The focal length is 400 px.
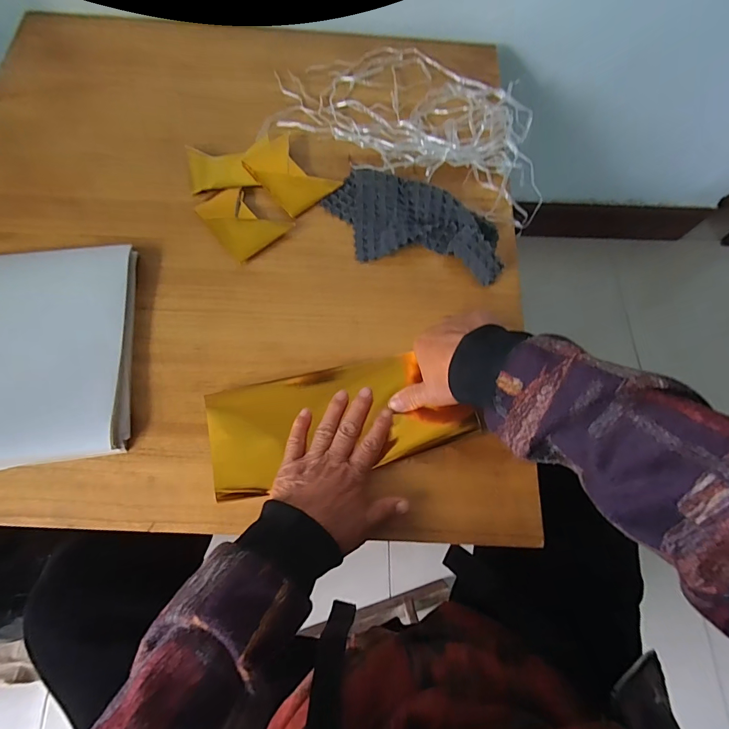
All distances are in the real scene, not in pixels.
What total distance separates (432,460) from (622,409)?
0.179 m

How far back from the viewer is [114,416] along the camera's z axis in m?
0.367

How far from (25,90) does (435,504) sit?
708 mm

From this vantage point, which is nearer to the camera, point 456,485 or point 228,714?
point 228,714

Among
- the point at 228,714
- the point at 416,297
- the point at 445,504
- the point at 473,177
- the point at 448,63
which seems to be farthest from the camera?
the point at 448,63

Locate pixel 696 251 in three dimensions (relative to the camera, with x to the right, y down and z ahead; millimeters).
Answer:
(861, -292, 1032)

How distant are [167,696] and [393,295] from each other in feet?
1.205

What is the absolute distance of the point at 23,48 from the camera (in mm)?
537

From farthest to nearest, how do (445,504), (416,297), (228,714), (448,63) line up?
(448,63)
(416,297)
(445,504)
(228,714)

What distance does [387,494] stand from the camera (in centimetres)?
35.3

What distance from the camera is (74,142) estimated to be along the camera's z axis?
1.596ft

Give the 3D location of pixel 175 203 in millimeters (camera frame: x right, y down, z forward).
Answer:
(-218, -186, 460)

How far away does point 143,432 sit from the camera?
37.6 cm

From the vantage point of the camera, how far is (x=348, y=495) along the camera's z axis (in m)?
0.335

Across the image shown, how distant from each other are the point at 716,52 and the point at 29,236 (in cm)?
109.3

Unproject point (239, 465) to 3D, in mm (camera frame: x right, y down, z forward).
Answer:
(-115, 92, 365)

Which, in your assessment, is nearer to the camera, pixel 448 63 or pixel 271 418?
pixel 271 418

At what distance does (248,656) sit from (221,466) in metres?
0.160

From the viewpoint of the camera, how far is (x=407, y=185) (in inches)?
17.79

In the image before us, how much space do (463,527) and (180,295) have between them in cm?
36.8

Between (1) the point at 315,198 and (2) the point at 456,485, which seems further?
(1) the point at 315,198

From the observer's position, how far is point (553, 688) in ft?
1.008

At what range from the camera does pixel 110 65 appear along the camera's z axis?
0.541 meters
